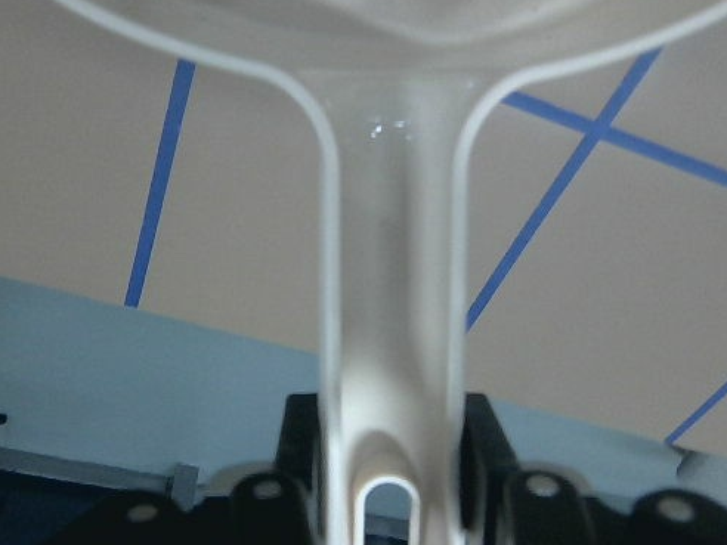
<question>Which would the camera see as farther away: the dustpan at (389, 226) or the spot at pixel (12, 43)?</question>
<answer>spot at pixel (12, 43)</answer>
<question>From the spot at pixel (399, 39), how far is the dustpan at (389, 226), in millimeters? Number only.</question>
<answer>66</answer>
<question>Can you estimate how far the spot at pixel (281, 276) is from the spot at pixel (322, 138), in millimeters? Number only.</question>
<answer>309</answer>
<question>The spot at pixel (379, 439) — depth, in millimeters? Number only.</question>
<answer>144</answer>
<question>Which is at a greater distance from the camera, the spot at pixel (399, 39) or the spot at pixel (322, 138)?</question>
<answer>spot at pixel (399, 39)</answer>
